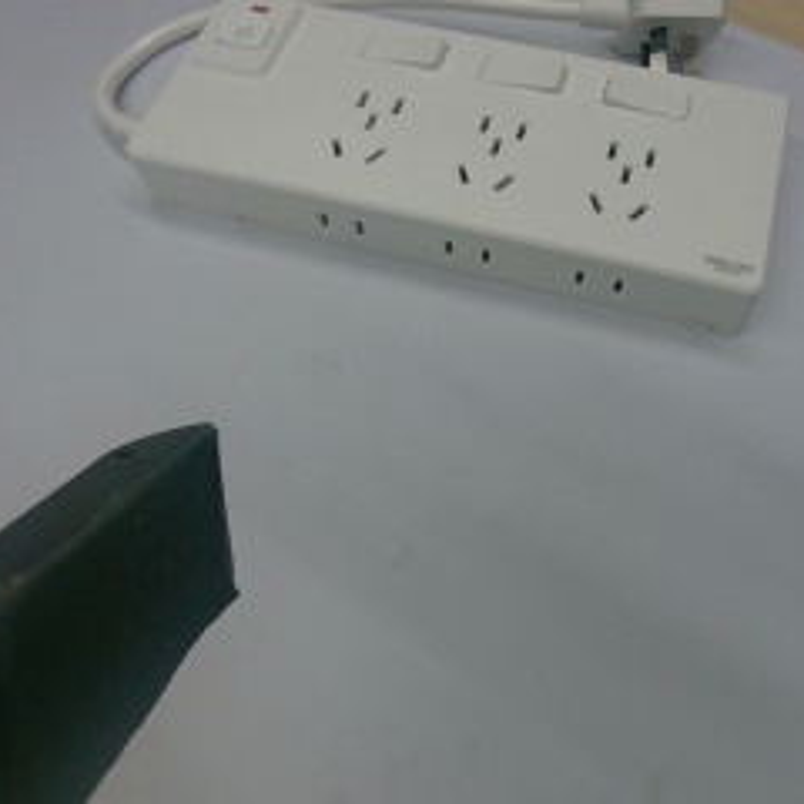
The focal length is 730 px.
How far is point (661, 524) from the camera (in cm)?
20.8
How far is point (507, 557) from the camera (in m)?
0.205
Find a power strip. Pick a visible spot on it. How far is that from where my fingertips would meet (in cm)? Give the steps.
Where the fingertips would meet: pixel (568, 457), depth ≈ 11.2 cm
Power strip: pixel (564, 175), depth ≈ 23.4 cm
Forward = object depth − fingertip depth = 23.4 − 11.2 = 12.2 cm
Right of the fingertips ≈ 0.9 cm
Down from the fingertips ≈ -8.2 cm
Total distance = √(forward² + right² + down²) = √(12.2² + 0.9² + (-8.2)²) = 14.7 cm
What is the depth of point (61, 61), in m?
0.296
